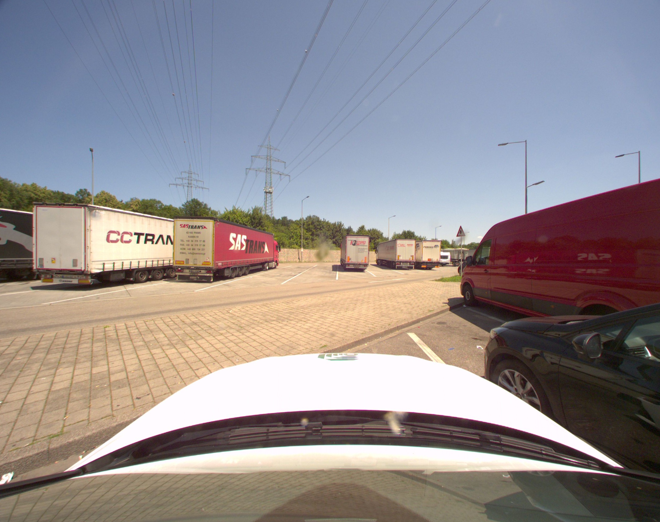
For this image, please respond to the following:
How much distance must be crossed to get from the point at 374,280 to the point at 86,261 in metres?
15.5

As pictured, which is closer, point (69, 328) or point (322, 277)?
point (69, 328)

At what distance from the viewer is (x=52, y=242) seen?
11.5 m

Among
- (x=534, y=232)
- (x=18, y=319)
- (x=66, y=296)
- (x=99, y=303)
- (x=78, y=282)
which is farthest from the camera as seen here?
(x=78, y=282)

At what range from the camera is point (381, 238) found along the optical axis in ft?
239

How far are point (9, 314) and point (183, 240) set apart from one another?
27.3 ft

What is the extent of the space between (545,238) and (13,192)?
397 ft

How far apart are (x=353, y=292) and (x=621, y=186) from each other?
7711mm

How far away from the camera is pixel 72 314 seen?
694cm

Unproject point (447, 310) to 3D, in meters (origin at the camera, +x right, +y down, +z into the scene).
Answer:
(3.31, 1.46, 7.27)

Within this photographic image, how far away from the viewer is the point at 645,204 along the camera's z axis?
321cm

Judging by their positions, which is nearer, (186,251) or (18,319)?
(18,319)

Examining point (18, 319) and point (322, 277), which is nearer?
point (18, 319)

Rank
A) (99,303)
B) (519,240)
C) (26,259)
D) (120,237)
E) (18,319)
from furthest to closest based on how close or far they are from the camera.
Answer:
1. (26,259)
2. (120,237)
3. (99,303)
4. (18,319)
5. (519,240)

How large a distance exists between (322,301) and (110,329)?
205 inches

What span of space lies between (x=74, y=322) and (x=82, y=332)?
2087 mm

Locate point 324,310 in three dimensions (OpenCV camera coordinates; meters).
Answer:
(-0.28, 1.39, 6.83)

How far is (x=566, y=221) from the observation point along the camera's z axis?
438cm

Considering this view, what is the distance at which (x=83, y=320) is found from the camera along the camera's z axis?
6207mm

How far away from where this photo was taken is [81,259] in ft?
37.6

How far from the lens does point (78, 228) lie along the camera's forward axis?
11.4m

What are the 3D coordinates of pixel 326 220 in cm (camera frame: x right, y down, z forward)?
(-216, -972, 6184)

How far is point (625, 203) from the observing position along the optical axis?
3.45m
